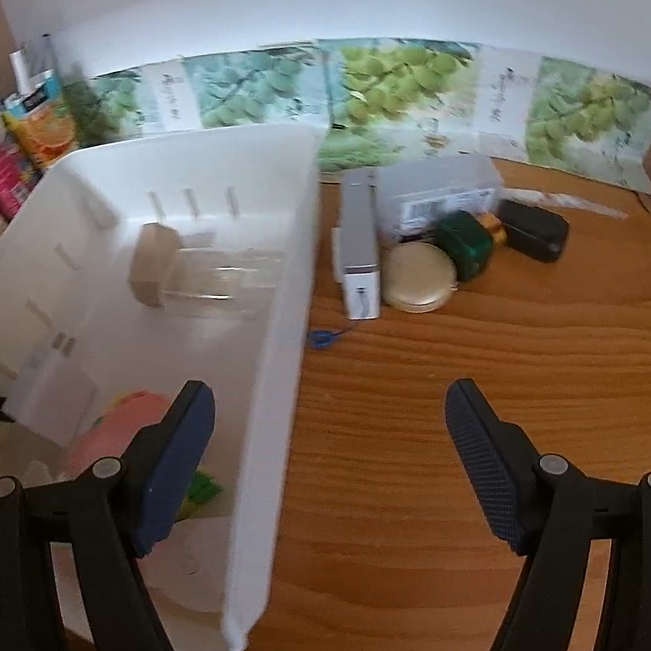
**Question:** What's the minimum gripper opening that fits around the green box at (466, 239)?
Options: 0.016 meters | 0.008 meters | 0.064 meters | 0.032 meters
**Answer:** 0.032 meters

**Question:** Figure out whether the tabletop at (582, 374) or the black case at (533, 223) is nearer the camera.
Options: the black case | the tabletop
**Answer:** the tabletop

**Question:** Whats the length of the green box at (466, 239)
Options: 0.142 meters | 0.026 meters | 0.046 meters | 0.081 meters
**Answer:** 0.046 meters

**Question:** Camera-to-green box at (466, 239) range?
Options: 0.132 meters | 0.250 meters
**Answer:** 0.250 meters

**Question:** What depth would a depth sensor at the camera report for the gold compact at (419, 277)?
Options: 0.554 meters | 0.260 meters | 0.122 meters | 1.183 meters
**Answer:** 0.260 meters

